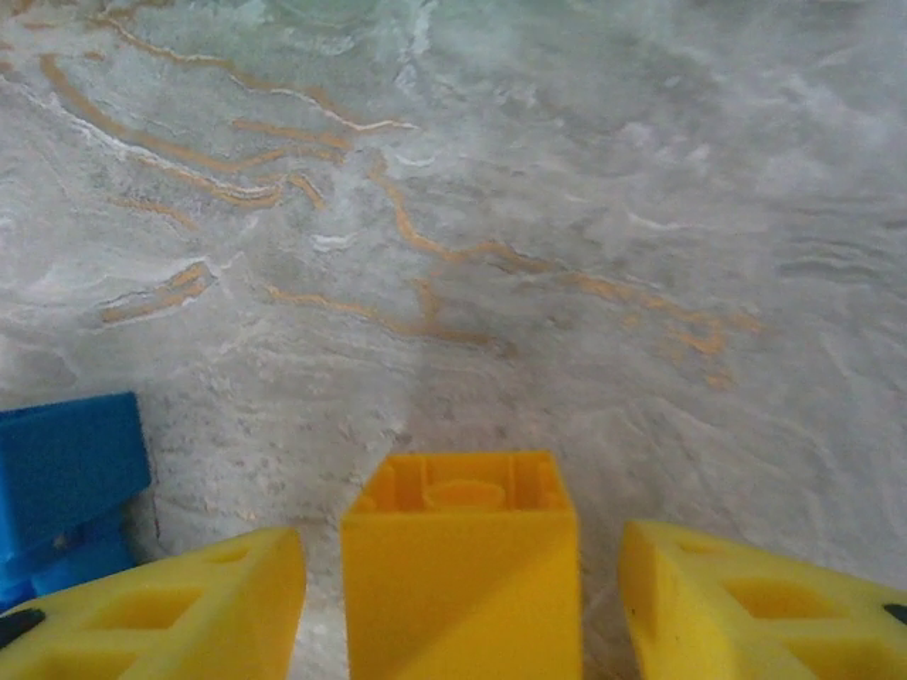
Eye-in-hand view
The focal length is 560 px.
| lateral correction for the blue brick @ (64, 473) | left |
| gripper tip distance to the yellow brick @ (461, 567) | 2.5 cm |
